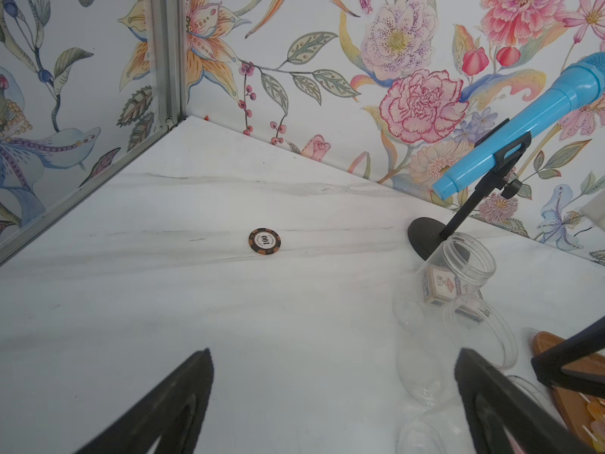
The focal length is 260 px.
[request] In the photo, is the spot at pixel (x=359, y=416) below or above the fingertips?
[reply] below
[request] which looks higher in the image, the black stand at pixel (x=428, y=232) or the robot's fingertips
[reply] the black stand at pixel (x=428, y=232)
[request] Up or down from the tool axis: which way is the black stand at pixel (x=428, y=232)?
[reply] down
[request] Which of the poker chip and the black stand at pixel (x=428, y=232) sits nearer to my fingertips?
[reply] poker chip
